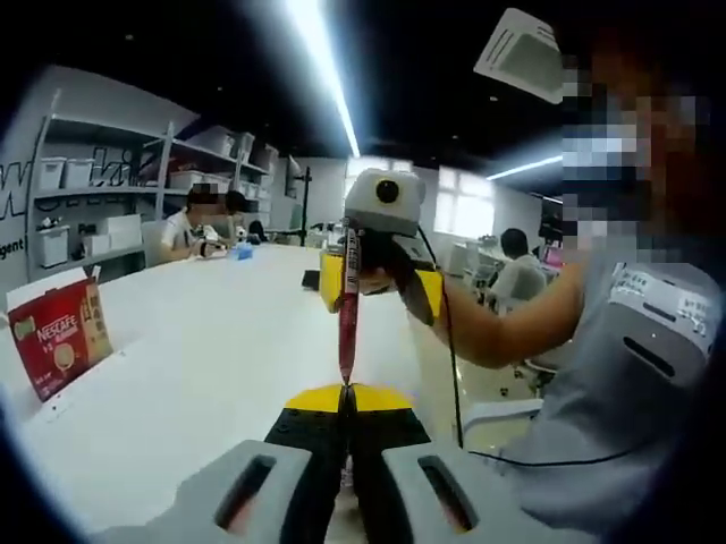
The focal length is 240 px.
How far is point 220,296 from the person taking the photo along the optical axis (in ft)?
2.308

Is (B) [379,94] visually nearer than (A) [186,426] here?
No

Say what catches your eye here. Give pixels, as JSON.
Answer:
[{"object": "coffee stick", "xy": [347, 306]}]

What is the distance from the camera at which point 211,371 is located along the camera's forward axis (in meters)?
0.352

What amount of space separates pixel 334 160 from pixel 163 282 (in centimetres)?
486.6

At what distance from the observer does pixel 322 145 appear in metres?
4.630

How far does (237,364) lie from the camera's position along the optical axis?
39.1 cm

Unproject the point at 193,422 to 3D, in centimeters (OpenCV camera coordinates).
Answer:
(-22.8, 20.7, 23.1)

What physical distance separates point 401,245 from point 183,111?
3.777 m

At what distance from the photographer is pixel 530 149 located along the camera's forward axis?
2.852 metres

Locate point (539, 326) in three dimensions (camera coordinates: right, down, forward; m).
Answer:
(0.290, 0.083, 0.292)

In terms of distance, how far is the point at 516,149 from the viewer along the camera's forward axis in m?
3.058

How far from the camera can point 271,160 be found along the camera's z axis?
4367mm

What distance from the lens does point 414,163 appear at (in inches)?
186.85

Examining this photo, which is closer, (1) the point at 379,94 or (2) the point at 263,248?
(2) the point at 263,248

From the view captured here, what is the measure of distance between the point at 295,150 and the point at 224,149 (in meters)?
2.471

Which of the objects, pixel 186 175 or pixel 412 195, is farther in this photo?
pixel 186 175

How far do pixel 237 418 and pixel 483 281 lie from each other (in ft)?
13.938
